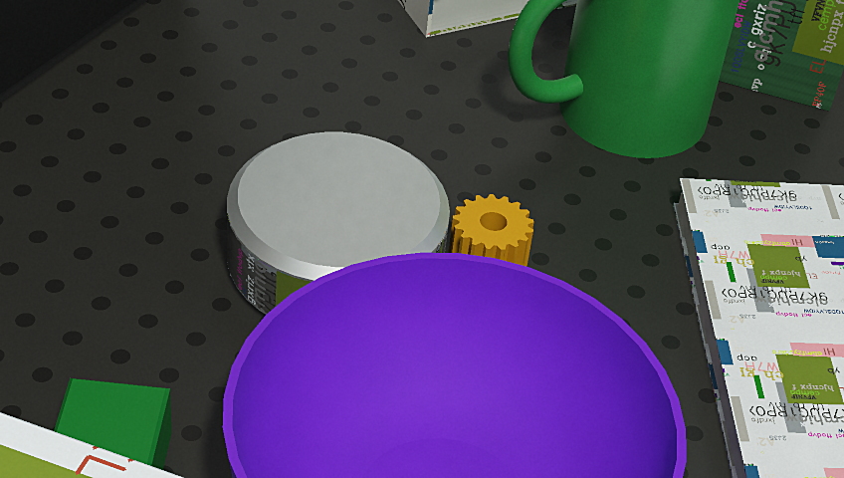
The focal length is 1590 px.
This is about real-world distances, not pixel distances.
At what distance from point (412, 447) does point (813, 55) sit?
0.281 meters

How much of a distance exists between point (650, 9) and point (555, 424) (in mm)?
182

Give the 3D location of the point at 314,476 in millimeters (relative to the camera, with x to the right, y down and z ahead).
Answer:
(-37, 81, 541)

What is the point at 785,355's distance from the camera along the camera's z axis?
23.33 inches

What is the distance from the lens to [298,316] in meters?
0.545

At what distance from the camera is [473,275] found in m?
0.565

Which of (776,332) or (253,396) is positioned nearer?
(253,396)

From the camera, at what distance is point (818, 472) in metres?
0.552

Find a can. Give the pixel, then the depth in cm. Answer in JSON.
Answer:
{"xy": [327, 211], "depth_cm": 59.9}

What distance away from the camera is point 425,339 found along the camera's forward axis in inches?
22.55

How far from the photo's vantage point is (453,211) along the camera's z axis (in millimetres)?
657

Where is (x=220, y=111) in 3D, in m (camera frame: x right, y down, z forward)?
(-0.087, -0.056, 0.692)

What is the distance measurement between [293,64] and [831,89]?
243 mm

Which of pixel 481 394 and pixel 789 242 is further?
pixel 789 242

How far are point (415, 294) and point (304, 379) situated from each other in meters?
0.051

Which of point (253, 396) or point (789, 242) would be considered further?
point (789, 242)

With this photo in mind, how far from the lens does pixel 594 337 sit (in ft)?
1.820

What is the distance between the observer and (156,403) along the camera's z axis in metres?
0.536
